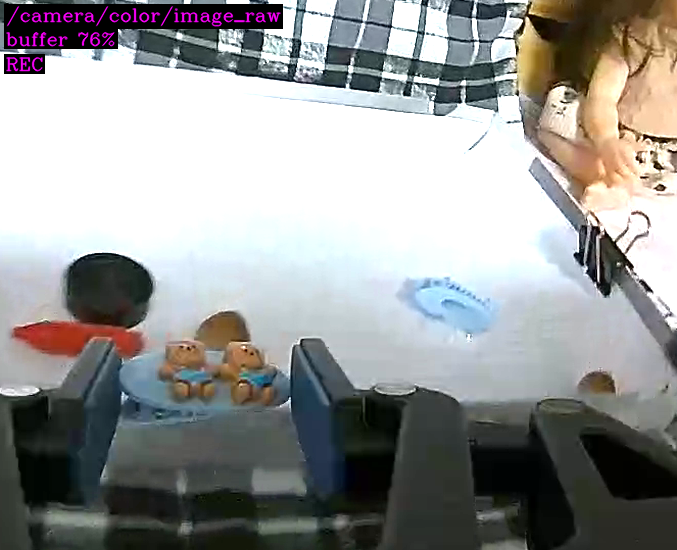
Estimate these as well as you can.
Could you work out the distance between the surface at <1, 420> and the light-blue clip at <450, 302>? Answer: 26.5cm.
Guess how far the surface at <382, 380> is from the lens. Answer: 30.2cm.
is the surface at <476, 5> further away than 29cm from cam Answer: Yes.
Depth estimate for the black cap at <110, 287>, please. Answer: 28.0cm.
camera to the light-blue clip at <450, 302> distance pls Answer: 33.5cm.
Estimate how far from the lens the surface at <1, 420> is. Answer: 8.6cm.
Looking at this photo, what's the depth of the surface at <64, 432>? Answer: 9.5cm.
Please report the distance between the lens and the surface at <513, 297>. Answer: 36.8cm.
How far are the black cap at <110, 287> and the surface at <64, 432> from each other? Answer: 19.2cm.
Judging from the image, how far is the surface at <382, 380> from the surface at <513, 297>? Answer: 10.0cm.
